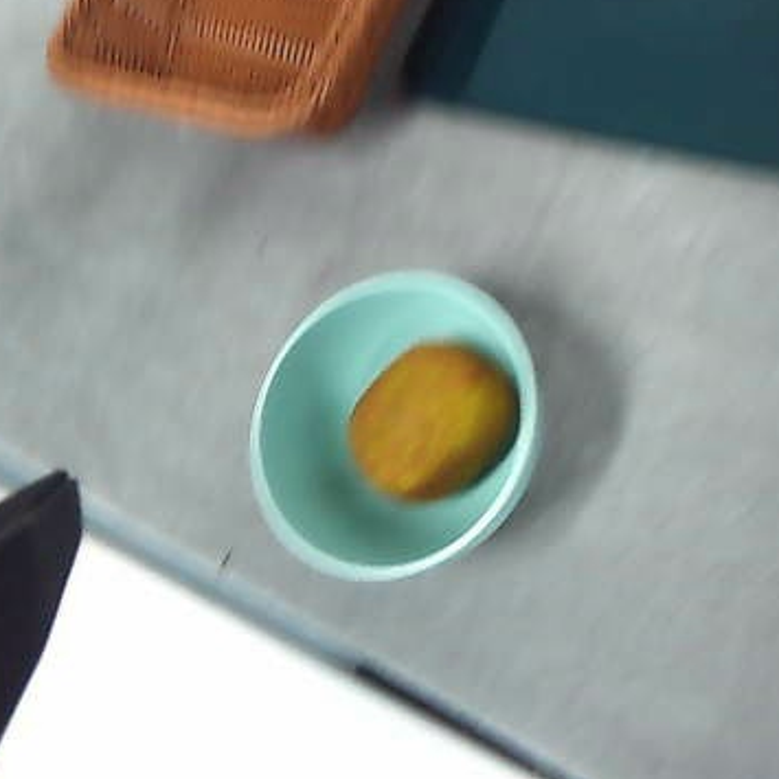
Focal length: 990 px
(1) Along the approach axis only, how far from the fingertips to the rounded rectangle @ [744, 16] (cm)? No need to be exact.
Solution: Approx. 35 centimetres.
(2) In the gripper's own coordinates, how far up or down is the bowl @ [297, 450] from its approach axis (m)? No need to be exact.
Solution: 0.15 metres down.
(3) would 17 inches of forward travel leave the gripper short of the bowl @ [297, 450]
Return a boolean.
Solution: False
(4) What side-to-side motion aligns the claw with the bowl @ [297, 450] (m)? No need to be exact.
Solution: 0.06 metres to the left.
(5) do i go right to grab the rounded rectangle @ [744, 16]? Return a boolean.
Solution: True
